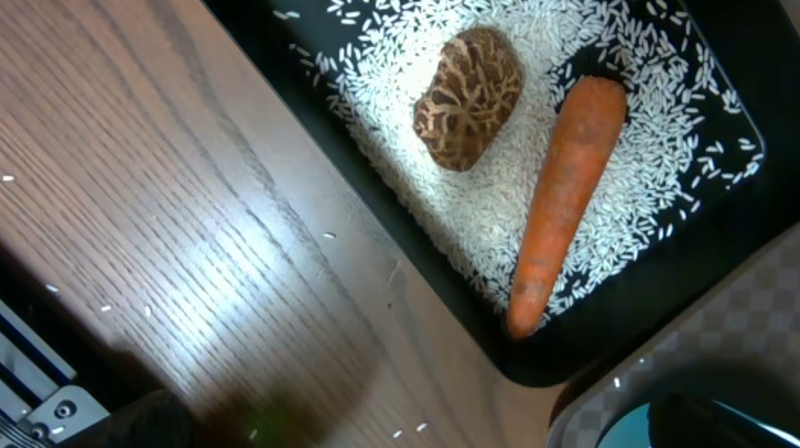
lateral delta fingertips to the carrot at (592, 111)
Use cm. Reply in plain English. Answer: About 7.8 cm right.
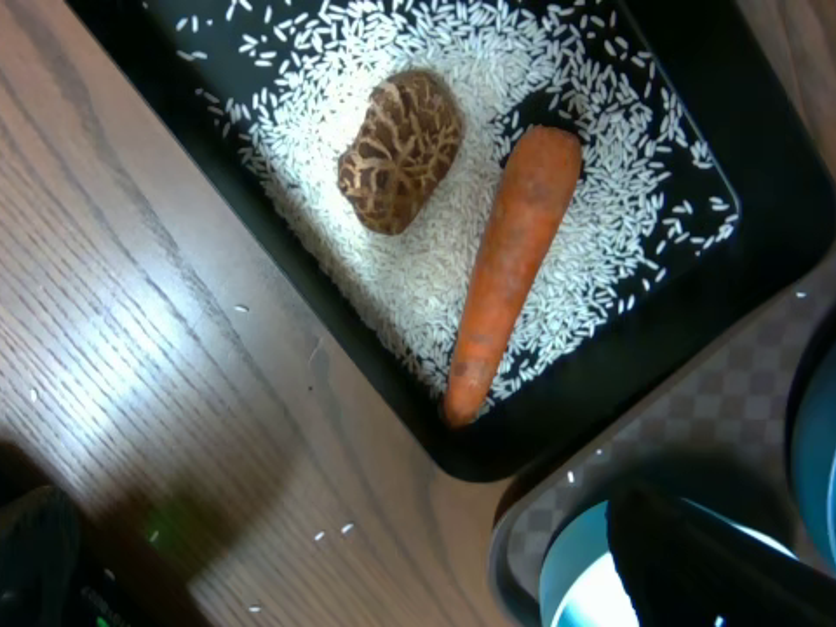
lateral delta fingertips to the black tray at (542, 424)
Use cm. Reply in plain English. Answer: About 8.8 cm right.
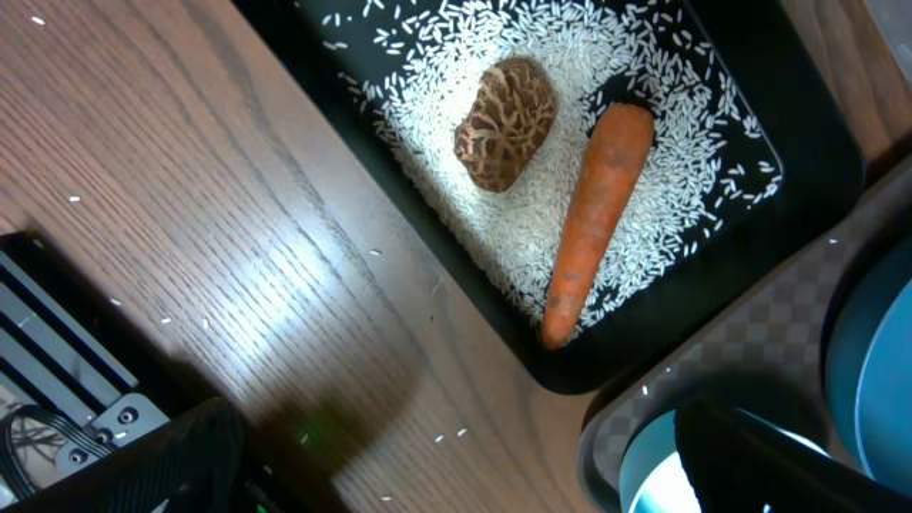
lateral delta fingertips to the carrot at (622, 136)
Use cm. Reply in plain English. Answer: About 7.8 cm right.
